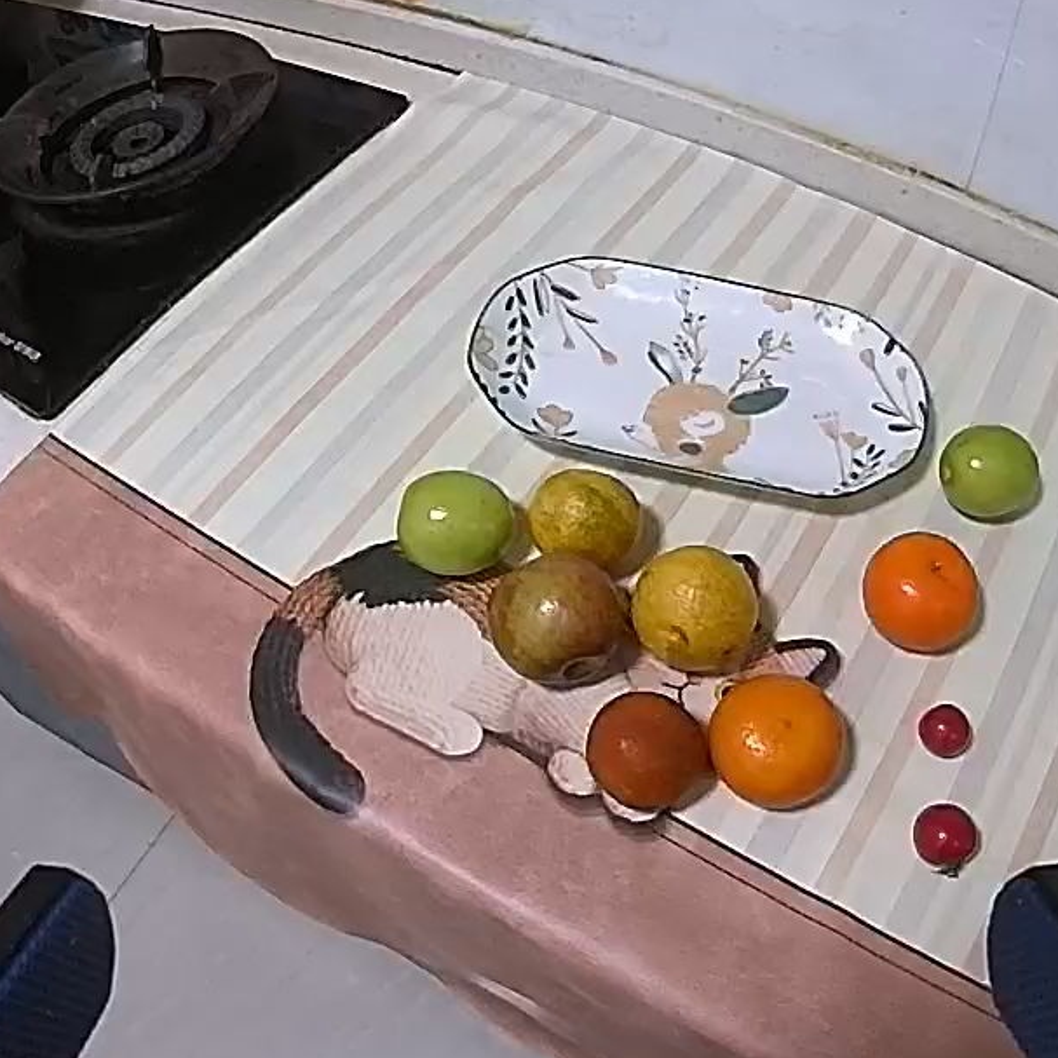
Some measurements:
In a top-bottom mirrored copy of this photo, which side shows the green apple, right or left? right
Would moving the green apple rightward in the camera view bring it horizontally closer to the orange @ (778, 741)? no
